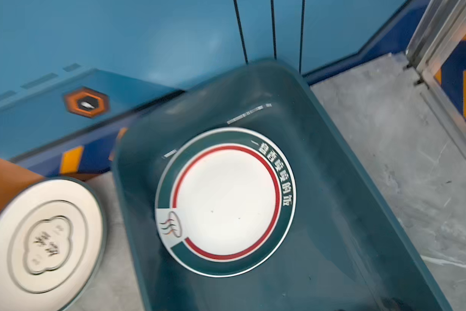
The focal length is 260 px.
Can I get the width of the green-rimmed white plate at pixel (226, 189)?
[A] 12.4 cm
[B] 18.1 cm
B
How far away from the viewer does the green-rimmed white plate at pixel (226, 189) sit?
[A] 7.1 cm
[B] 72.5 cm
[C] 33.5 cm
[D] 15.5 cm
C
